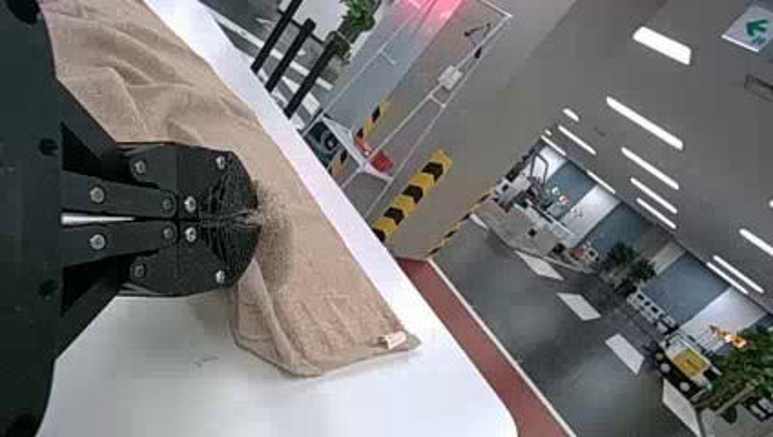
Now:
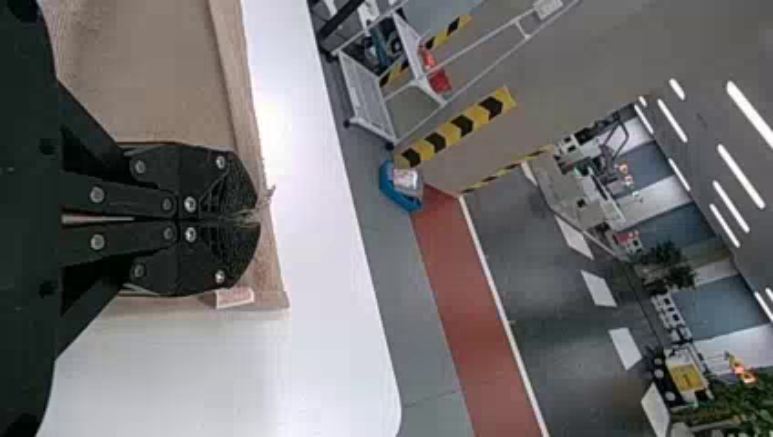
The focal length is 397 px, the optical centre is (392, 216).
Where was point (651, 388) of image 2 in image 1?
[665, 384]
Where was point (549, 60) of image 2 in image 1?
[468, 119]
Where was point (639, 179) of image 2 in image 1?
[570, 196]
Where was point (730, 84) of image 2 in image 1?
[608, 98]
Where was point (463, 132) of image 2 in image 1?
[416, 198]
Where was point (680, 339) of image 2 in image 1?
[668, 328]
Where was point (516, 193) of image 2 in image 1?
[475, 241]
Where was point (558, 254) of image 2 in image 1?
[532, 284]
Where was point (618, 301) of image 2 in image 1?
[601, 311]
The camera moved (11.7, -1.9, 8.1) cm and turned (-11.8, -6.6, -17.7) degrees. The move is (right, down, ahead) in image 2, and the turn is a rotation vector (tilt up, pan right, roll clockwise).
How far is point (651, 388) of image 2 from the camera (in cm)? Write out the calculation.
Match in image 1: (665, 384)
Lens distortion: small
With the camera's turn undone = (665, 384) rotated by (11.8, 6.6, 17.7) degrees = (656, 384)
Disparity in x = 656 − 651 = 5 px, too small to triangulate
Estimated depth ≈ 631.6 cm
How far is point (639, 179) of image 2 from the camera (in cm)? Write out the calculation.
Match in image 1: (570, 196)
Lens distortion: small
With the camera's turn undone = (570, 196) rotated by (11.8, 6.6, 17.7) degrees = (642, 177)
Disparity in x = 642 − 639 = 3 px, too small to triangulate
Estimated depth ≈ 1126.6 cm
